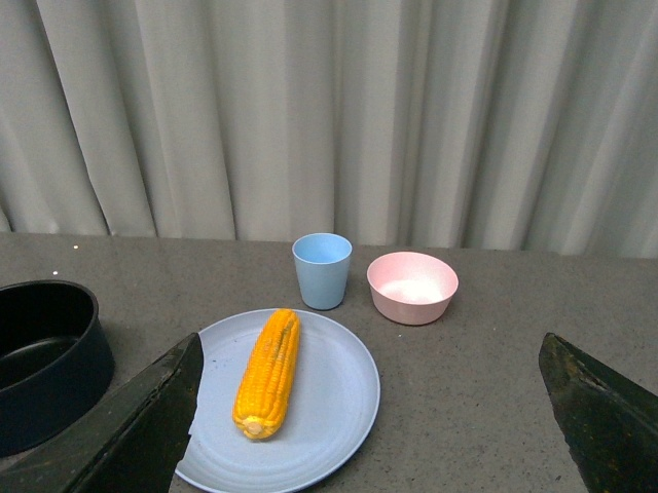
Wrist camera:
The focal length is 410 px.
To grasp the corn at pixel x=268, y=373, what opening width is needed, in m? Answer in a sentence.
Edge to edge, the corn at pixel x=268, y=373 spans 0.049 m.
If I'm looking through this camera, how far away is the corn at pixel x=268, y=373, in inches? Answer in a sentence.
The corn at pixel x=268, y=373 lies at roughly 15.4 in from the camera.
